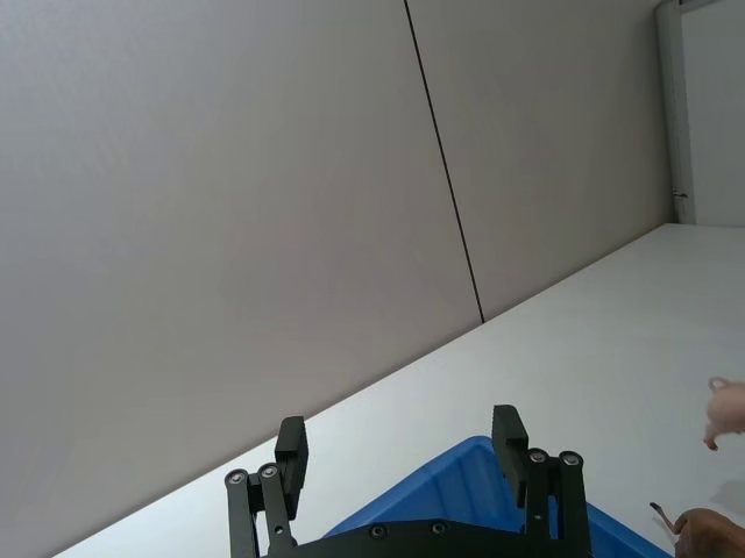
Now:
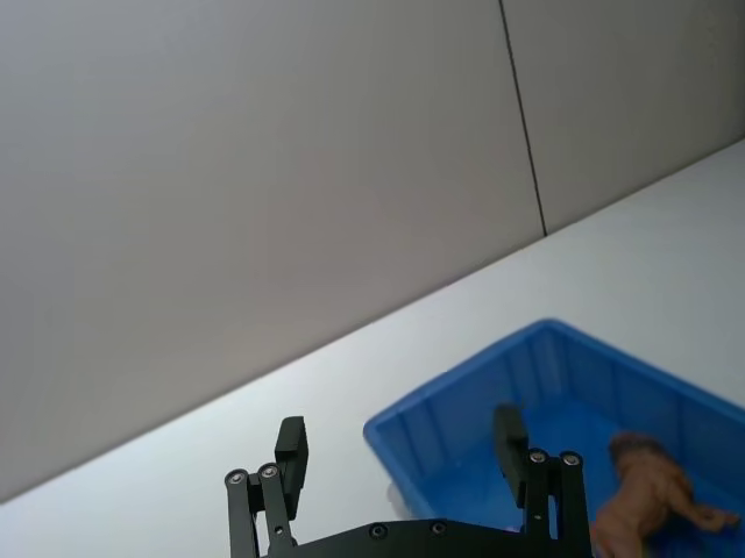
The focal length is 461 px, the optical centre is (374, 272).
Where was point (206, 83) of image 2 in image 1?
[118, 173]
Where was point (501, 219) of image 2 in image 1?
[434, 307]
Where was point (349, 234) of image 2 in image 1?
[275, 328]
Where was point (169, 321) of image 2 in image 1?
[60, 433]
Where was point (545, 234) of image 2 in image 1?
[482, 320]
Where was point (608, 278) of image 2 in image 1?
[539, 374]
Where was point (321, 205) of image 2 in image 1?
[244, 298]
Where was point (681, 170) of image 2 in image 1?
[604, 256]
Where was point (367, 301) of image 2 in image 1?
[294, 398]
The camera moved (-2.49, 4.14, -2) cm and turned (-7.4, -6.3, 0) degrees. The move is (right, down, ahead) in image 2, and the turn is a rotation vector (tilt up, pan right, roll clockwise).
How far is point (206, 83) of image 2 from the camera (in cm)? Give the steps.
Same point in image 1: (118, 173)
Lens distortion: small
Without the rotation = (118, 173) rotated by (7.4, 6.3, 0) degrees = (173, 116)
Shift in x = 173 − 206 = -33 px
Pixels from centre = 173 − 374 = -201 px
Depth = (focal length × move right − pixels from centre × move ahead) ÷ shift = (461 × (-2.49) − (-201) × (-2)) ÷ (-33) = (-1147.89 − 402) ÷ (-33) = -1549.89 ÷ (-33) = 47.0 cm
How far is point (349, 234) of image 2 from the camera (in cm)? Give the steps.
Same point in image 1: (275, 328)
Lens distortion: small
Without the rotation = (275, 328) rotated by (7.4, 6.3, 0) degrees = (328, 268)
Shift in y = 268 − 234 = 34 px
Pixels from centre = 268 − 272 = -4 px
Depth = (focal length × move down − pixels from centre × move ahead) ÷ shift = (461 × 4.14 − (-4) × (-2)) ÷ 34 = (1908.54 − 8) ÷ 34 = 1900.54 ÷ 34 = 55.9 cm
